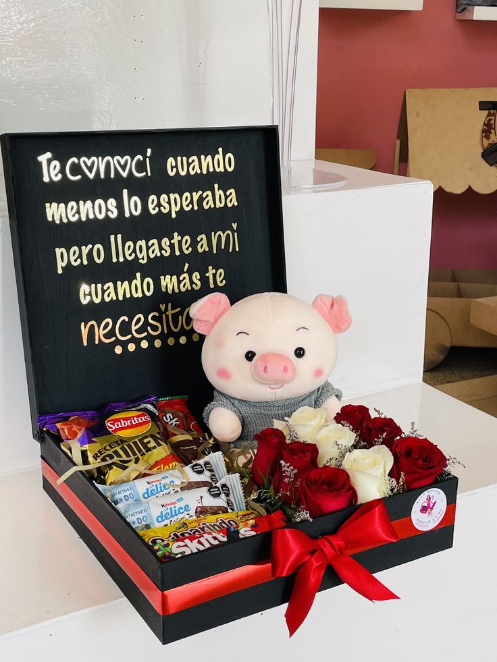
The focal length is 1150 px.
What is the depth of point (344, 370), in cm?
162.9
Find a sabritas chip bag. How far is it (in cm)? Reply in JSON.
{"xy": [128, 441], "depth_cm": 128.0}
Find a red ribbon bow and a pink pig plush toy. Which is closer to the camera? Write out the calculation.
Red ribbon bow: pixel (333, 554), depth: about 111.6 cm
Pink pig plush toy: pixel (267, 358), depth: about 126.9 cm
Depths: 111.6 < 126.9
Closer: red ribbon bow
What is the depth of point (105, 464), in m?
1.24
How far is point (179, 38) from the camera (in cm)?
162.3
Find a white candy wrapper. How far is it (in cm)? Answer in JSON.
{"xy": [187, 505], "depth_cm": 117.4}
